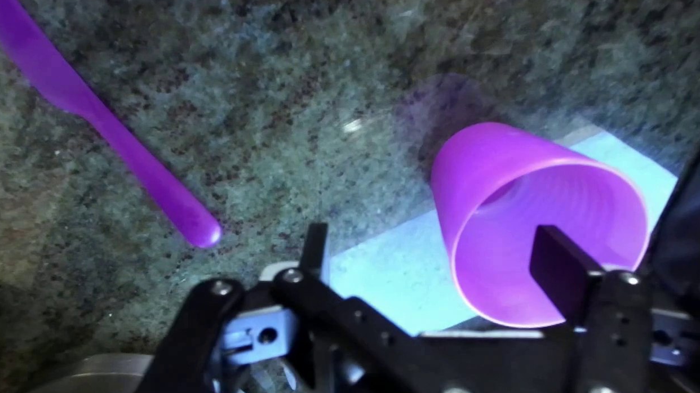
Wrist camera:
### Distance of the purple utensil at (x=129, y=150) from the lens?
21.8 centimetres

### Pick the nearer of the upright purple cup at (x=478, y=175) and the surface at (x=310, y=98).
The upright purple cup at (x=478, y=175)

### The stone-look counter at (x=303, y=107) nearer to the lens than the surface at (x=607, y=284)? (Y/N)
N

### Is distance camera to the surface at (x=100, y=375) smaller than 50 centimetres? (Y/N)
Y

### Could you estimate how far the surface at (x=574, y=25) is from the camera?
20.2 centimetres

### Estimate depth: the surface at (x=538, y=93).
21.7 centimetres

